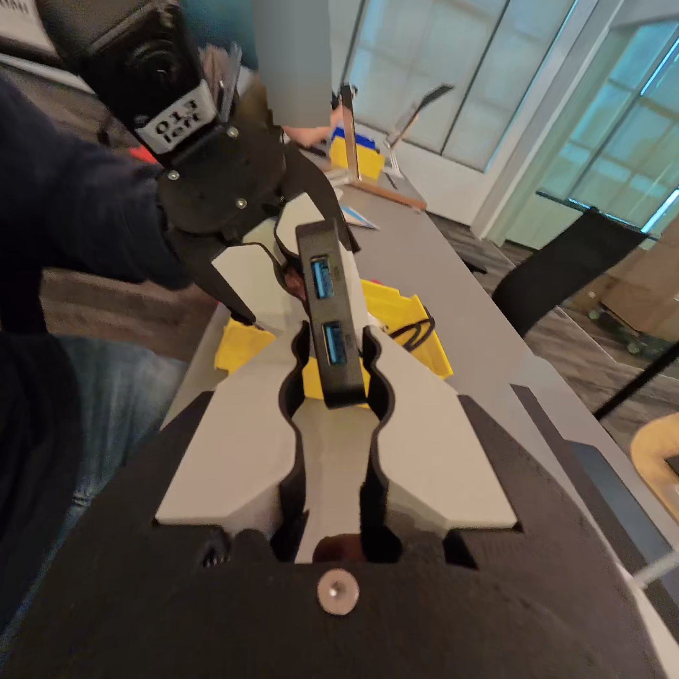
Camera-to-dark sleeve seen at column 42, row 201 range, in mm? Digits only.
318
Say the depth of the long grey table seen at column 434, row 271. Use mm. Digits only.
1112
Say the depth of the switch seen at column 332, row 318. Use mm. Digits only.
105
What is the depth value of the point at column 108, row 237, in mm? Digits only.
320
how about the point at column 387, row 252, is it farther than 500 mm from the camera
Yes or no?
yes
